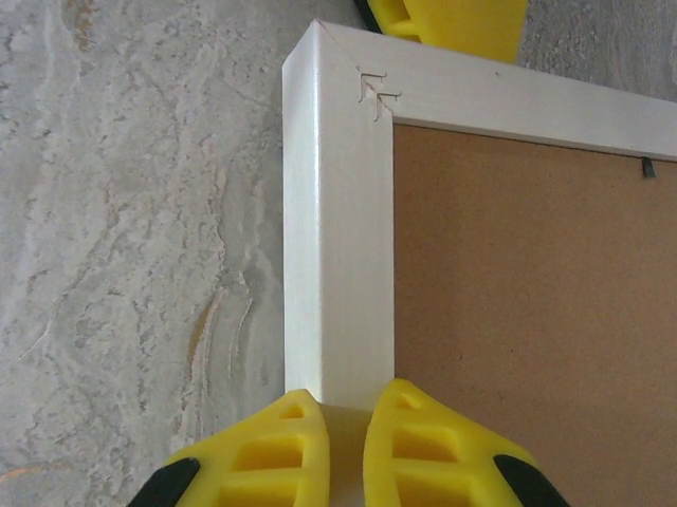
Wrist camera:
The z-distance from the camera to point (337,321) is 0.091 m.
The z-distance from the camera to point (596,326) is 0.136 m.
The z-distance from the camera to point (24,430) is 0.104 m.
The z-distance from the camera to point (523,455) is 0.062 m.
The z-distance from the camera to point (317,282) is 0.090 m.
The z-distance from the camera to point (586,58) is 0.177 m.
